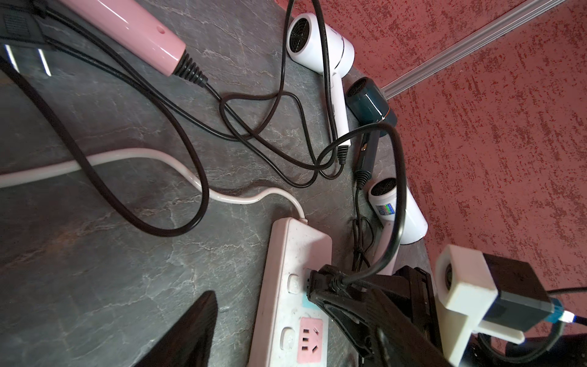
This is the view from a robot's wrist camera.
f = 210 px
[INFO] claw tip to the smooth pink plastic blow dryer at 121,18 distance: 21.1 centimeters
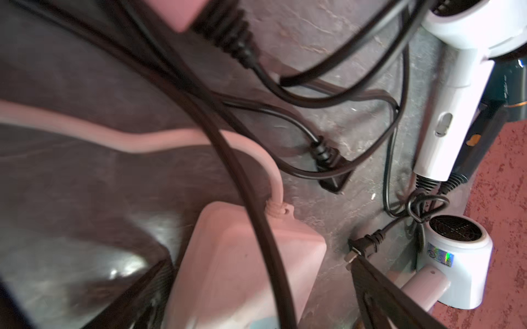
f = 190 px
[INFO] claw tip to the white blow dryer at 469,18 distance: 23.4 centimeters
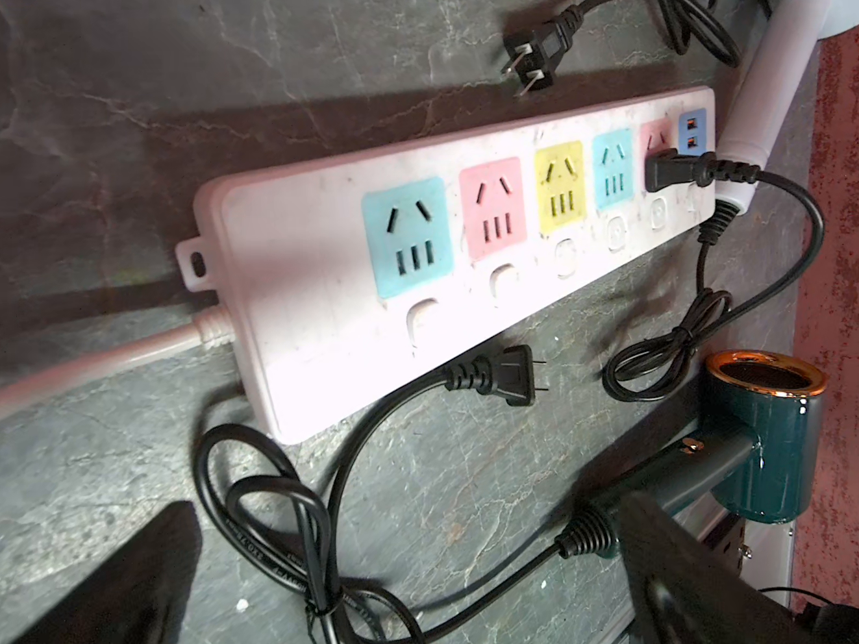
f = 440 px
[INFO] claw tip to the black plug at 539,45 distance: 18.7 centimeters
